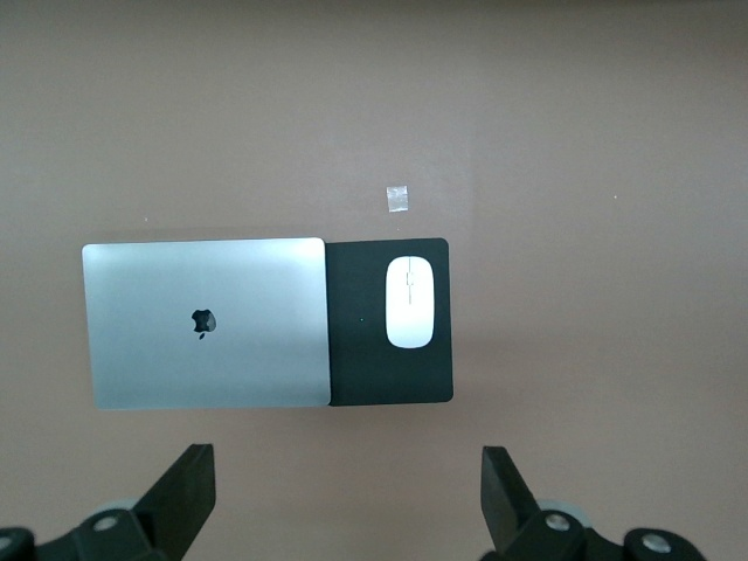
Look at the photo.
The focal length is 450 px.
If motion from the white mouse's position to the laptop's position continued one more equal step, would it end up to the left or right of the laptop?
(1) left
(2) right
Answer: 1
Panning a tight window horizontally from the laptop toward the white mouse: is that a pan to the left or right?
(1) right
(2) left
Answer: 1
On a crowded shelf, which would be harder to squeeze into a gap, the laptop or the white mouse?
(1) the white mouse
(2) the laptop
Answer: 2
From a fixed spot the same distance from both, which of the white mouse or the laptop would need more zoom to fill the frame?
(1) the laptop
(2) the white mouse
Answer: 2
